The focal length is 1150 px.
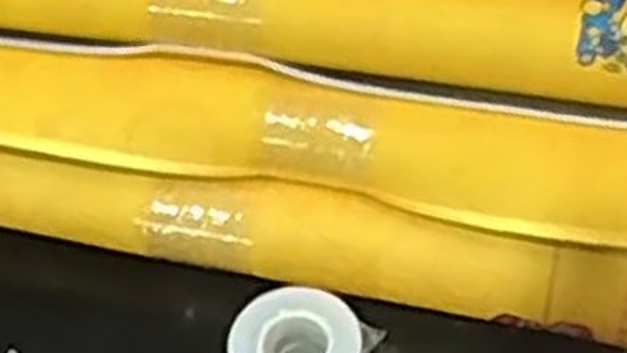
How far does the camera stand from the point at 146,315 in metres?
0.696

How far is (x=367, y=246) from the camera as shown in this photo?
0.620 metres

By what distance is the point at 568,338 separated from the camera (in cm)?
61.5

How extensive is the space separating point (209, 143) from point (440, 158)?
0.129 meters

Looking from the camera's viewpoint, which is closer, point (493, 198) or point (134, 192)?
point (493, 198)

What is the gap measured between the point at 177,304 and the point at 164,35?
0.165m

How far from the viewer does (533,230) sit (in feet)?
1.910

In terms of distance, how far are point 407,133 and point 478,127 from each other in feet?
0.123

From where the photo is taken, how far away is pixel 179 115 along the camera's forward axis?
0.633 meters

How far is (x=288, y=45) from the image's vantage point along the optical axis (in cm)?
61.7

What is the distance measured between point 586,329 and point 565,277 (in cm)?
3.1

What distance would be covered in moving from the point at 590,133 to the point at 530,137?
0.097 feet

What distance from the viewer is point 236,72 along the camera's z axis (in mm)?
626

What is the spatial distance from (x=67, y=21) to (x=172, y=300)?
17.5 cm

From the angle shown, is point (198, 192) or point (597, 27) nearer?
point (597, 27)

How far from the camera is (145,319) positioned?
696mm

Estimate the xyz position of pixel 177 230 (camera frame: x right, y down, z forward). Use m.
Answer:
(-0.076, 0.030, 0.650)

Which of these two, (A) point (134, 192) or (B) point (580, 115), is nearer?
(B) point (580, 115)

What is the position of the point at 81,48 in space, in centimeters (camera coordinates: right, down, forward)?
(-12.9, -7.1, 64.3)

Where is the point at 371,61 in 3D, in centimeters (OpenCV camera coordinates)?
(3.0, -6.0, 60.9)

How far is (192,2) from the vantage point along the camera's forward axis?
62.2 cm
